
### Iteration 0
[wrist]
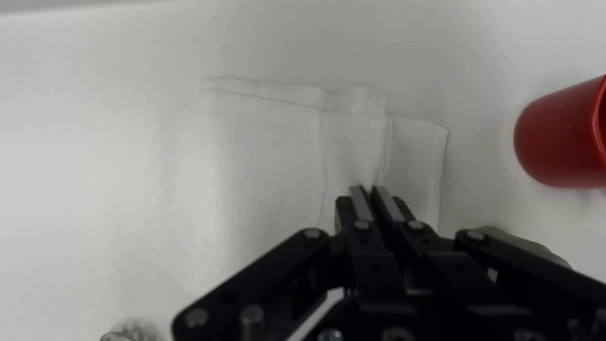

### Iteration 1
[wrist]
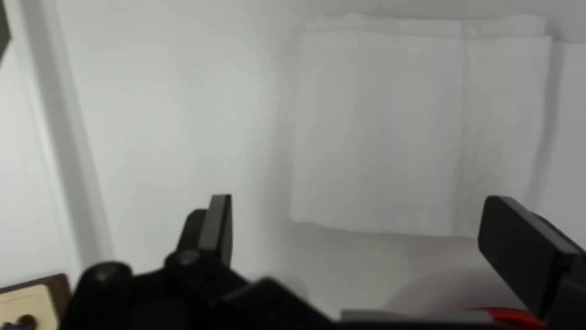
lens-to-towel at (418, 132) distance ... 333 millimeters
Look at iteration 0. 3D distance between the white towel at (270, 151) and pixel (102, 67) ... 151 millimeters
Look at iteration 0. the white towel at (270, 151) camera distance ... 280 millimeters
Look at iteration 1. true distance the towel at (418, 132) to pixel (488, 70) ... 63 millimeters
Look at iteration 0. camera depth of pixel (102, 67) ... 280 millimeters
